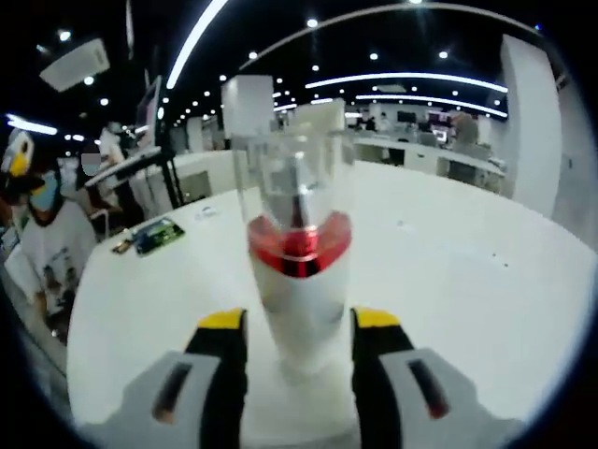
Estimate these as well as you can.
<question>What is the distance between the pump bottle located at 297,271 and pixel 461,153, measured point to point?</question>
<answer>Roughly 326.6 cm</answer>
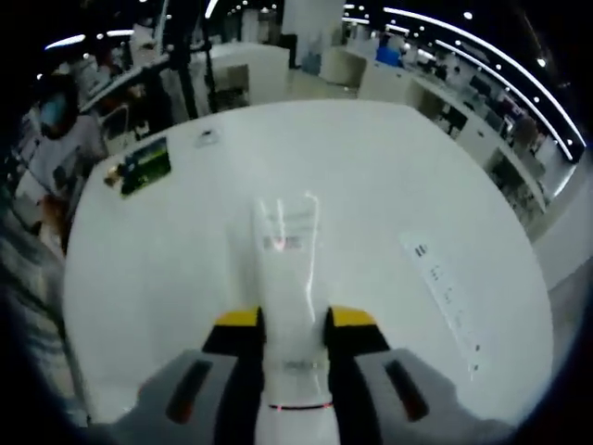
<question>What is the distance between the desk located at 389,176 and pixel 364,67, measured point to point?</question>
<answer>Roughly 354.9 cm</answer>
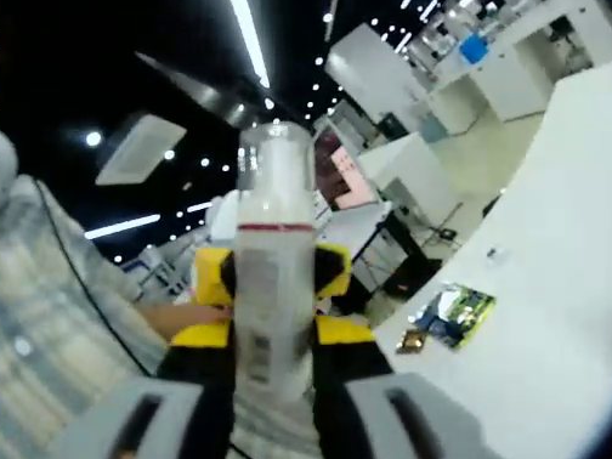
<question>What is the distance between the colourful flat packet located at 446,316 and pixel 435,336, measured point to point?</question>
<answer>Roughly 4.5 cm</answer>
